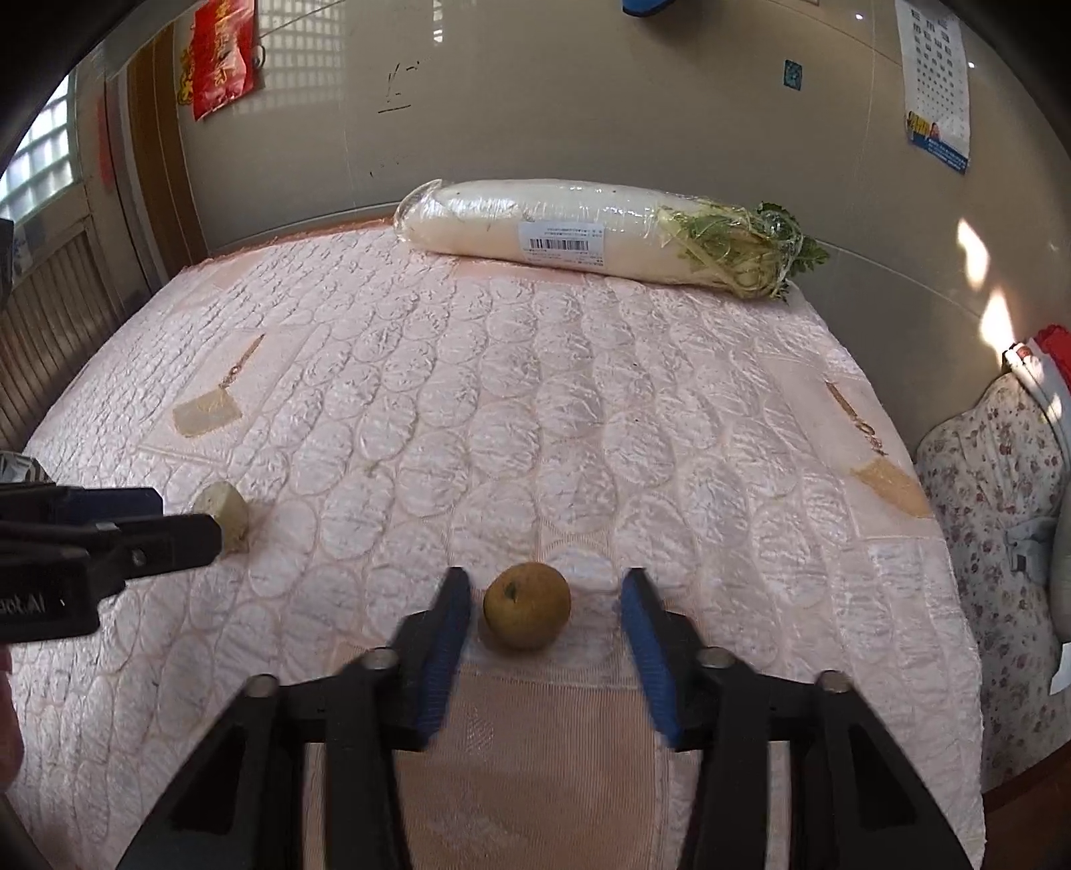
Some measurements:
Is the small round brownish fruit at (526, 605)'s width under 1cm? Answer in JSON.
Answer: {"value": false}
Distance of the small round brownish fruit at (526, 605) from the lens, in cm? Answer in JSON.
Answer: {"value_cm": 10.5}
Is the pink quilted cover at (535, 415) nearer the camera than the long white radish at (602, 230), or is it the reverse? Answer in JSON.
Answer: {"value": "pink quilted cover"}
